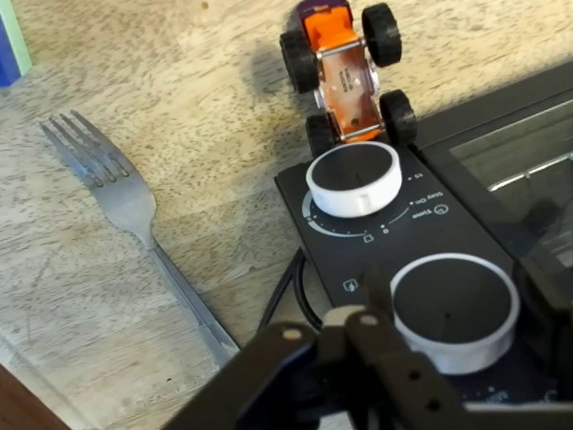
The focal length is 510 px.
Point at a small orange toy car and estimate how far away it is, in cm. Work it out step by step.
Location: (331, 68)
Edges: (291, 82), (396, 62)
Size in pixels = sqrt((396 - 291)^2 + (82 - 62)^2) = 107 px
Actual size: about 5.1 cm
Depth = focal length * actual size / size in pixels = 510 * 5.1 / 107 = 24.3 cm
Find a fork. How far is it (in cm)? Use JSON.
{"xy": [103, 169], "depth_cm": 25.7}
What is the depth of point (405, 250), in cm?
20.7
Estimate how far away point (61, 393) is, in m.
0.318
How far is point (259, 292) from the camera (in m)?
0.328
